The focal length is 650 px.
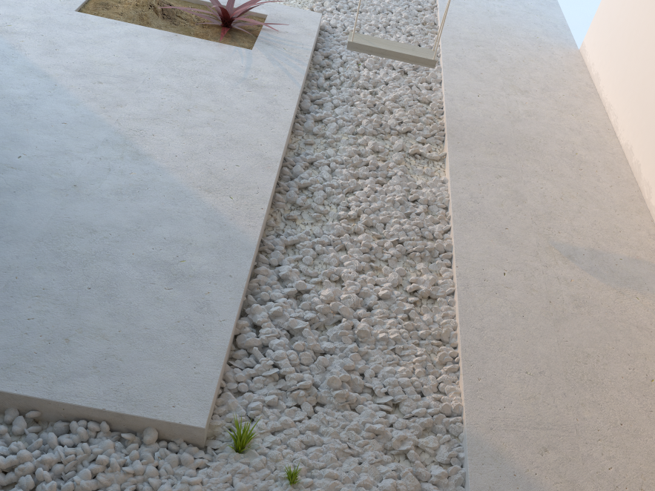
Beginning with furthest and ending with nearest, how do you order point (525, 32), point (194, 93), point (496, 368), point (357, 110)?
point (525, 32)
point (357, 110)
point (194, 93)
point (496, 368)

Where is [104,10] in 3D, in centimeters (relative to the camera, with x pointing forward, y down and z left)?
(398, -136, 129)

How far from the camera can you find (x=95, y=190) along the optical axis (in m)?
2.67

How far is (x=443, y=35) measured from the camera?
15.7 feet

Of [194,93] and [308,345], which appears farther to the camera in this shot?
[194,93]

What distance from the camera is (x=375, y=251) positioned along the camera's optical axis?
2.83 m

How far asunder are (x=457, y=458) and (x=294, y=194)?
143 centimetres

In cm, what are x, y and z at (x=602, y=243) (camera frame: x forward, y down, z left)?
(313, -1, -131)

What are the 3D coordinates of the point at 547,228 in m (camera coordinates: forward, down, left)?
(3.15, -0.08, -1.05)

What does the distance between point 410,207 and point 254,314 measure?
1076 mm

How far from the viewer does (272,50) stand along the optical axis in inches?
156

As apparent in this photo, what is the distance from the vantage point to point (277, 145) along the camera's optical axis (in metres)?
3.18

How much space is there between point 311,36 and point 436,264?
2013mm

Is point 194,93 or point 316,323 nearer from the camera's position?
point 316,323

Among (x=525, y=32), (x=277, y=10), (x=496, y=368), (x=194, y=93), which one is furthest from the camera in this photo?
(x=525, y=32)

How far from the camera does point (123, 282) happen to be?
2.30m

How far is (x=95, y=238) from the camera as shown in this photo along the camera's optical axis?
8.05 feet

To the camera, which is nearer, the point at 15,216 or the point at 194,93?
the point at 15,216

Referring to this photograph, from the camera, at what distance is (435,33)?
16.2ft

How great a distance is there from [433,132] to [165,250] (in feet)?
6.06

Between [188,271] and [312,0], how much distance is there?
3186mm

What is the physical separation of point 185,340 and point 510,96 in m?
2.91

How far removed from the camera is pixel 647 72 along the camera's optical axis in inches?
152
